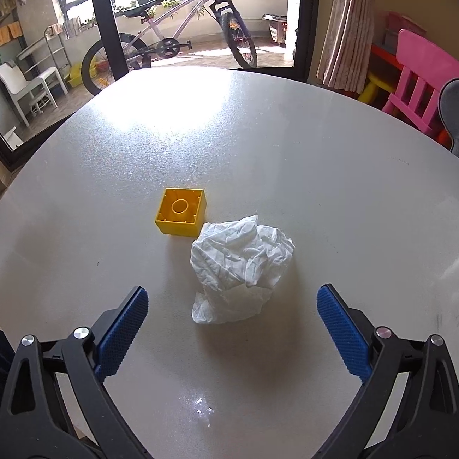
**Which word wrongly describes where the bicycle is relative to the white tissue, right or left?**
right

**Splitting the picture with one vertical line so the white tissue and the bicycle land on different sides, which side gets the bicycle: left or right?**
left

**Taking image rows numbered from the bottom, is the row of the bicycle minus the row of the white tissue negative or positive?**
positive

**Suppose one were moved onto the camera's line of sight to the other, both keeping their distances. Which of the bicycle or the white tissue would be blocked?**
the bicycle

